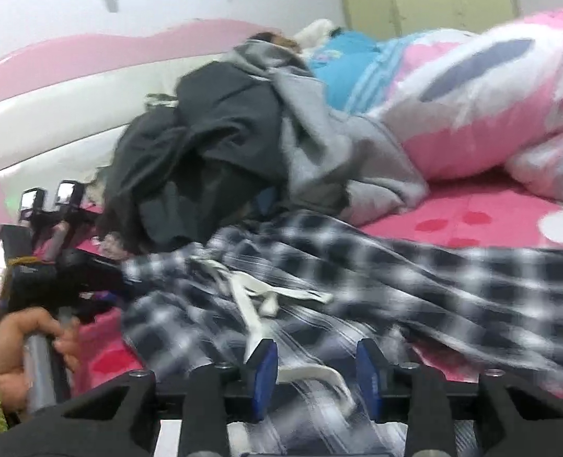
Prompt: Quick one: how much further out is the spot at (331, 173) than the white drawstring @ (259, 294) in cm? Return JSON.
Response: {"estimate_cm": 13.1}

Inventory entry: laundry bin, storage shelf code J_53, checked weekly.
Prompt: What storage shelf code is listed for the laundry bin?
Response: J_53

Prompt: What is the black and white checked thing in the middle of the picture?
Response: It is a piece of fabric that looks like clothing.

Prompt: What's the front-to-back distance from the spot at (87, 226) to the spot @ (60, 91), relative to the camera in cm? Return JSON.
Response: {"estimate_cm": 18.7}

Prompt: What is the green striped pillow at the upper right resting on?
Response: The pillow at the upper right is mainly pink and white, not green striped, and it rests on the bed.

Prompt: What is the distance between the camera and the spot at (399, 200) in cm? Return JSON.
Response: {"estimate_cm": 57.0}

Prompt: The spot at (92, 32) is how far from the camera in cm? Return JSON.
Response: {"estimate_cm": 108.9}

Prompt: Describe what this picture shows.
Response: Rumpled clothes and a pillow lie on a bed, with black gripper parts along the bottom edge and a hand holding a black device at the left.

